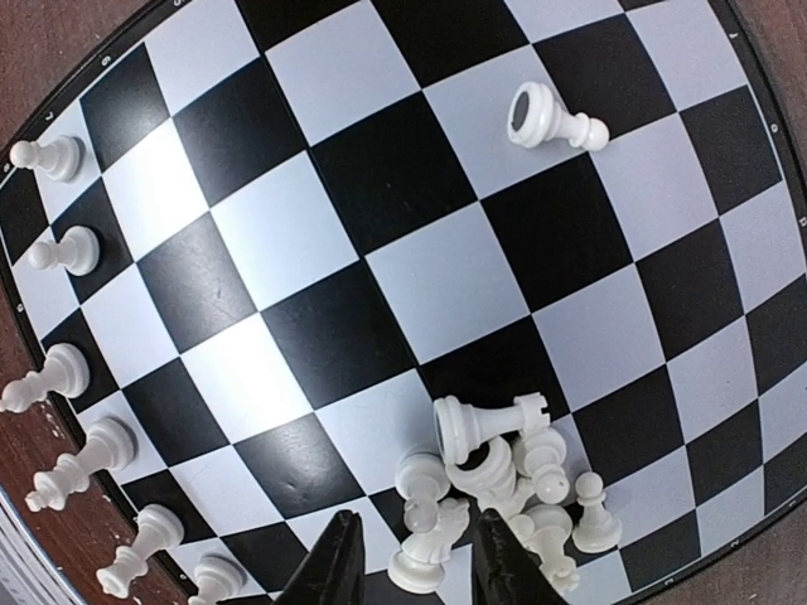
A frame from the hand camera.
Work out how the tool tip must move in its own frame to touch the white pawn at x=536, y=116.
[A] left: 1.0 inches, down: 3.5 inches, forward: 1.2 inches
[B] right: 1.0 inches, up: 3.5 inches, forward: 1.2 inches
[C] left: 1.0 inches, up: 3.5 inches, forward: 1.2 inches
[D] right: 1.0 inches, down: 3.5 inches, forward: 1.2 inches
[B]
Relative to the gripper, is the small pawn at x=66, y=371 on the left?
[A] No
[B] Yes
[B]
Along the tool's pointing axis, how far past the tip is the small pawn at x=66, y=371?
1.1 inches
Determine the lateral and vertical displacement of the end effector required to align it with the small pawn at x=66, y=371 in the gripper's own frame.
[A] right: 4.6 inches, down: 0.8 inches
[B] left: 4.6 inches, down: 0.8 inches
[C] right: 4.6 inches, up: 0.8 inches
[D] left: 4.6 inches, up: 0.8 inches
[D]
